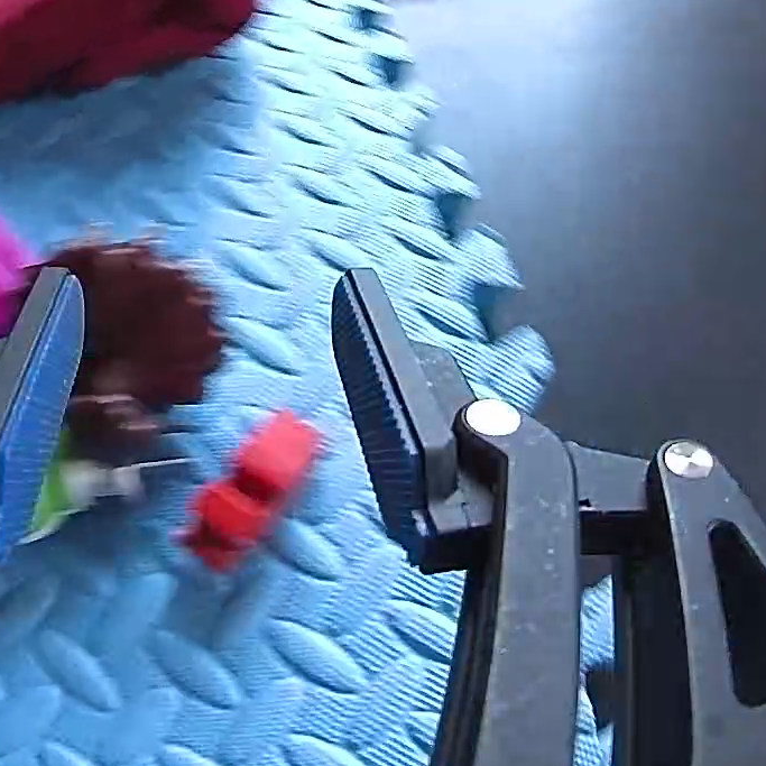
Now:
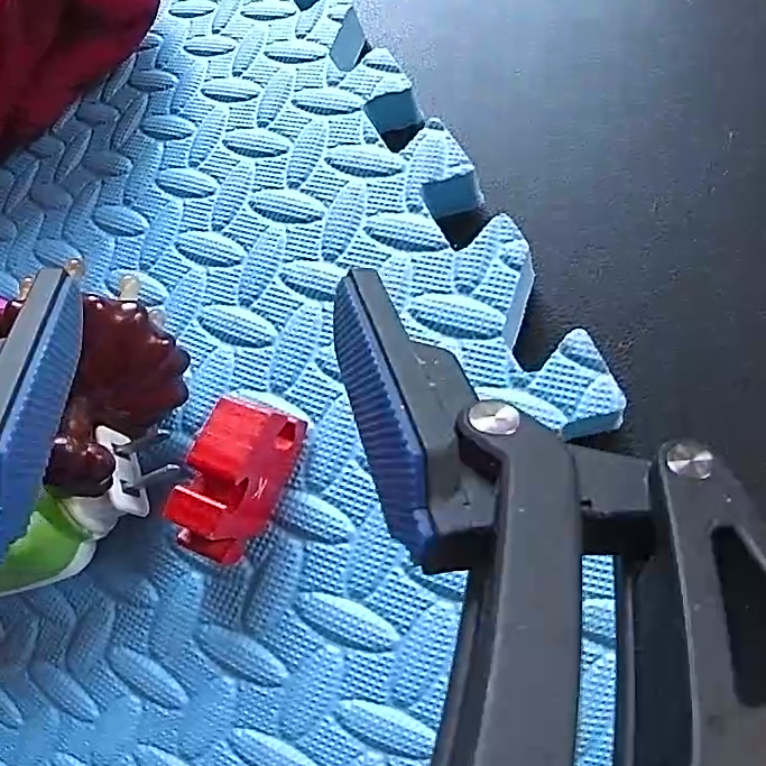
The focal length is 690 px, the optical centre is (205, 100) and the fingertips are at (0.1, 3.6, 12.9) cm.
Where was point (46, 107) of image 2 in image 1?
[111, 66]
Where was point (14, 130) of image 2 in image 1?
[70, 73]
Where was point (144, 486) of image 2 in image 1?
[141, 472]
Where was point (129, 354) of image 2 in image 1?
[155, 313]
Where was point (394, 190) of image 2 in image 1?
[442, 275]
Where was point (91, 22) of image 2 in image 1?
[194, 9]
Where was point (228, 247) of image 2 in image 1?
[267, 270]
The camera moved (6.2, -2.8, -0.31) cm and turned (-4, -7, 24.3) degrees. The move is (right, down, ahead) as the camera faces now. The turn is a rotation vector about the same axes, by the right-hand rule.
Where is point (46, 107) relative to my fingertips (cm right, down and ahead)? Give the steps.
In image 1: (111, 66)
Lens distortion: small
Corrected for the turn = (111, 66) rotated by (4, 7, -24.3) degrees = (178, 43)
Parallax in x = 178 - 46 = 132 px
Pixels from centre = 178 - 205 = -27 px
Depth = (focal length * move right - pixels from centre * move ahead) / parallax = (690 * 6.2 - (-27) * (-0.31)) / 132 = (4278 - 8.37) / 132 = 4269.63 / 132 = 32.3 cm
Right of the camera ≈ -7.6 cm
Down from the camera ≈ 0.3 cm
Offset = (right, down, depth) - fingertips = (-7.6, 0.3, 32.3) - (0.1, 3.6, 12.9) = (-7.7, -3.3, 19.4) cm
Would closing now pinch that exact spot? no
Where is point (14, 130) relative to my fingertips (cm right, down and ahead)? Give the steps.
In image 1: (70, 73)
Lens distortion: small
Corrected for the turn = (70, 73) rotated by (4, 7, -24.3) degrees = (144, 67)
Parallax in x = 144 - 14 = 130 px
Pixels from centre = 144 - 205 = -61 px
Depth = (focal length * move right - pixels from centre * move ahead) / parallax = (690 * 6.2 - (-61) * (-0.31)) / 130 = (4278 - 18.91) / 130 = 4259.09 / 130 = 32.8 cm
Right of the camera ≈ -9.4 cm
Down from the camera ≈ 1.5 cm
Offset = (right, down, depth) - fingertips = (-9.4, 1.5, 32.8) - (0.1, 3.6, 12.9) = (-9.5, -2.1, 19.9) cm
Would closing now pinch that exact spot? no
